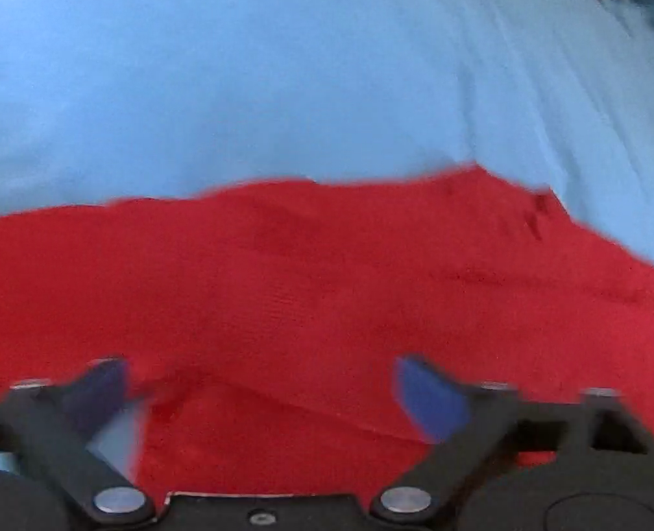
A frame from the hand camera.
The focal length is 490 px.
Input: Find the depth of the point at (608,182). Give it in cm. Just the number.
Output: 46.2
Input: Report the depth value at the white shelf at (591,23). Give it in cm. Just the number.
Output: White shelf not found.
